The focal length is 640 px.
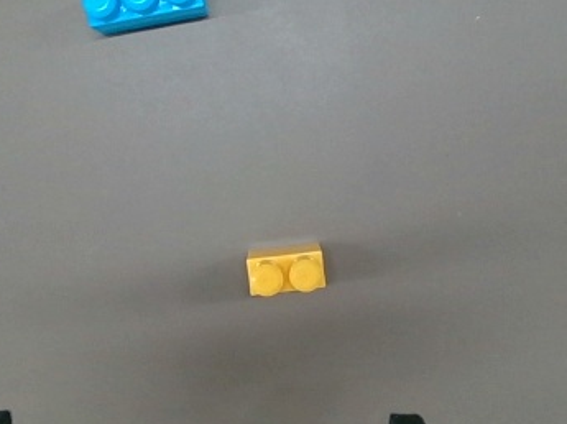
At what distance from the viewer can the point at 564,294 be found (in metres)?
0.573

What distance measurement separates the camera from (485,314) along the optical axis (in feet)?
1.881

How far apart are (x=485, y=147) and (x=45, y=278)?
0.402 meters

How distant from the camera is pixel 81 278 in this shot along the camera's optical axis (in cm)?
56.0

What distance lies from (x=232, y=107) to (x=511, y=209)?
257 mm

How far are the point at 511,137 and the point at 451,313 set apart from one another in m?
0.161

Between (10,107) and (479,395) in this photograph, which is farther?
(479,395)

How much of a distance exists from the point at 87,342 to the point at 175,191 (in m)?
0.159

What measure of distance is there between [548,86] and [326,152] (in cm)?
19.6

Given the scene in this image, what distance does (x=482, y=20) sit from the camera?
541mm

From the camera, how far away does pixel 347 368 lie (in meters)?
0.577

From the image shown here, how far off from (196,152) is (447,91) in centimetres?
22.1

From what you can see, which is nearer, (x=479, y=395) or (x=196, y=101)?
(x=196, y=101)

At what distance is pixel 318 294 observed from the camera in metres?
0.567

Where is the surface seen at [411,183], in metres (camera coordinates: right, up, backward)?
(0.110, 0.025, -0.557)

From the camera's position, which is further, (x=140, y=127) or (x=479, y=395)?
(x=479, y=395)

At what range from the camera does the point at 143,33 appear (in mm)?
535

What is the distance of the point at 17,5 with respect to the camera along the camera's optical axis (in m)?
0.528

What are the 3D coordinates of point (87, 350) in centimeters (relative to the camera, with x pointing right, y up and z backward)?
(-17.7, -12.5, -56.9)

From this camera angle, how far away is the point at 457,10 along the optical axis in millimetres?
539

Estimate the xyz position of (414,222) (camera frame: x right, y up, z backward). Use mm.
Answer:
(113, -9, -561)
